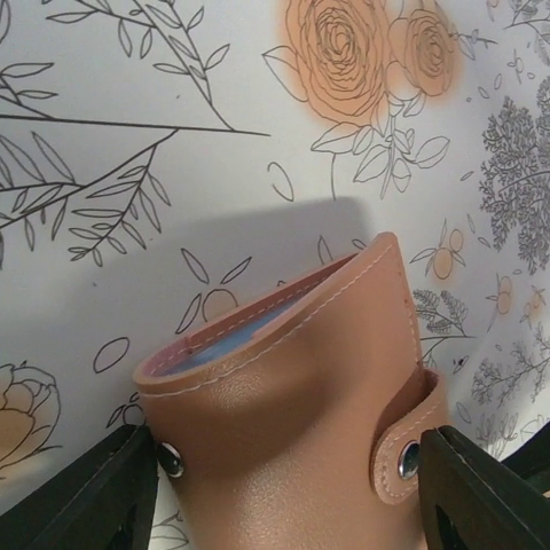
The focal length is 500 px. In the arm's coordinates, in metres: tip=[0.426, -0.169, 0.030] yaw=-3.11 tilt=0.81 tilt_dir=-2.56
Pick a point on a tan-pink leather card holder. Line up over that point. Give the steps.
Tan-pink leather card holder: pixel (292, 421)
Spot straight below the gripper: (282, 450)
Offset right in the image ≈ 0.002 m
Offset up in the image ≈ 0.005 m
Image right, in the arm's axes = (cos(yaw), sin(yaw)) = (cos(-3.11), sin(-3.11)) = (-1.000, -0.032)
Image up, in the arm's axes = (-sin(yaw), cos(yaw)) = (0.032, -1.000)
Move = offset right * image right + offset up * image up = 0.002 * (-1.000, -0.032) + 0.005 * (0.032, -1.000) = (-0.002, -0.005) m
Target = tip + move = (0.426, -0.169) + (-0.002, -0.005) = (0.424, -0.174) m
Length of the move = sqrt((-0.002)^2 + (-0.005)^2) = 0.005 m
Lined up already (within 0.02 m)? 0.005 < 0.02, so yes
